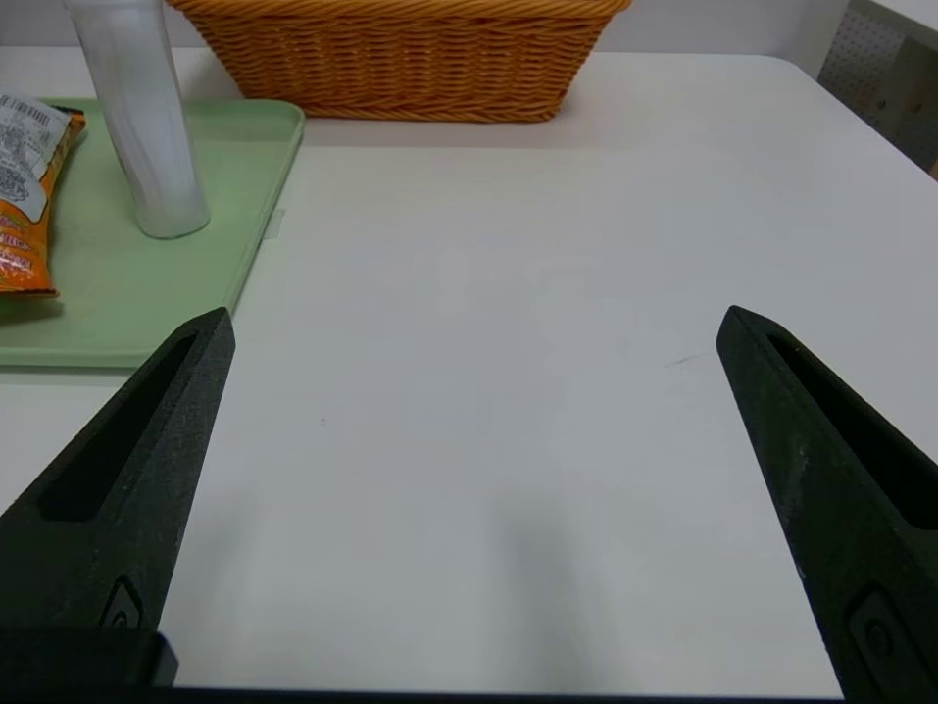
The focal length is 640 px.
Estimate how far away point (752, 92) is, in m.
0.497
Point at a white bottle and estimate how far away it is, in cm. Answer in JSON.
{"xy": [136, 55], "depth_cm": 27.1}
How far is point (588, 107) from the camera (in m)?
0.472
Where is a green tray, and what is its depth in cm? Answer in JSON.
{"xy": [136, 283], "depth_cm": 30.5}
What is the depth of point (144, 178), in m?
0.309
